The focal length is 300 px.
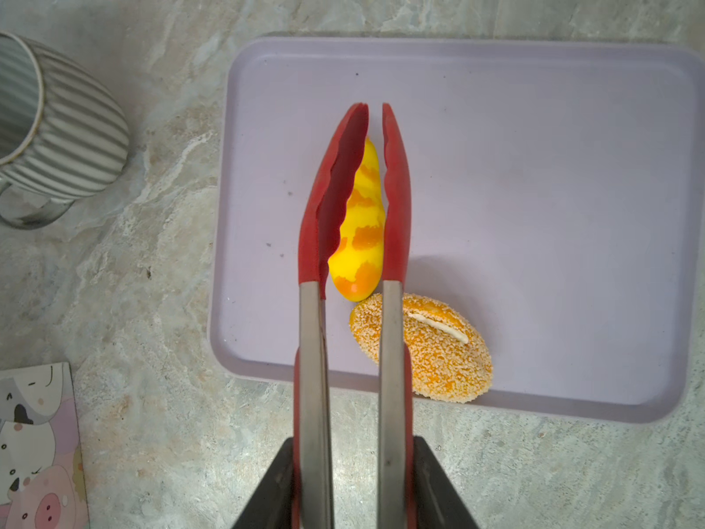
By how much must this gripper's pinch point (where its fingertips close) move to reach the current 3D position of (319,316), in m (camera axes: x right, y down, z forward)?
(-0.009, -0.041, 0.001)

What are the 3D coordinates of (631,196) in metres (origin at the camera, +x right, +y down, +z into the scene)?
(0.220, -0.049, 0.238)

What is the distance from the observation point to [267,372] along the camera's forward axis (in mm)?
252

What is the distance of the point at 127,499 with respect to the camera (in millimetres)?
263

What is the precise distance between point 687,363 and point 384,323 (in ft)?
0.910

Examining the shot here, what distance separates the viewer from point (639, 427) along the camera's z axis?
0.712 feet

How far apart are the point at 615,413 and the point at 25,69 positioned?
0.505 m

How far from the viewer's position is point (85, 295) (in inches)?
10.91

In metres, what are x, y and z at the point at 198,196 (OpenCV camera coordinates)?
(-0.140, -0.056, 0.273)

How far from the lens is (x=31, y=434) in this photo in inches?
9.04

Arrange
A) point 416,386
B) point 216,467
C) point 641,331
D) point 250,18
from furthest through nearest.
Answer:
point 250,18 → point 216,467 → point 641,331 → point 416,386

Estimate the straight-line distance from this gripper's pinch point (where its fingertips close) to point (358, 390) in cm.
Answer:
15.4

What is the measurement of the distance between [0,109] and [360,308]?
1.003 ft

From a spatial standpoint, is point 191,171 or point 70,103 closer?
point 70,103

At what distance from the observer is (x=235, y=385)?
260 millimetres

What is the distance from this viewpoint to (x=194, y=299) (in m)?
0.268

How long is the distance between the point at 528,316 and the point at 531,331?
0.011 meters

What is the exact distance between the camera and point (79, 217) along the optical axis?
0.924 ft

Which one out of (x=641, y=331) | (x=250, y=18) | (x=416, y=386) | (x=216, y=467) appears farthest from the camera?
(x=250, y=18)

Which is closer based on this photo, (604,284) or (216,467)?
(604,284)

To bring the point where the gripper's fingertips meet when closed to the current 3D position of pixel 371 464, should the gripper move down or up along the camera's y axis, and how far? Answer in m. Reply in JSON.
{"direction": "down", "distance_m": 0.105}

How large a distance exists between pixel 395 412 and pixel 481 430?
0.682ft

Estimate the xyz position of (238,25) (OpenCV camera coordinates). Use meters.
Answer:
(-0.102, -0.197, 0.278)

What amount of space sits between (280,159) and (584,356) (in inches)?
11.63

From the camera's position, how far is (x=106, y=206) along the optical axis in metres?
0.280

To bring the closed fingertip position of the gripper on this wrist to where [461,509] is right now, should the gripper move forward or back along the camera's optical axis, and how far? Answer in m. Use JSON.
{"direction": "back", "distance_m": 0.030}
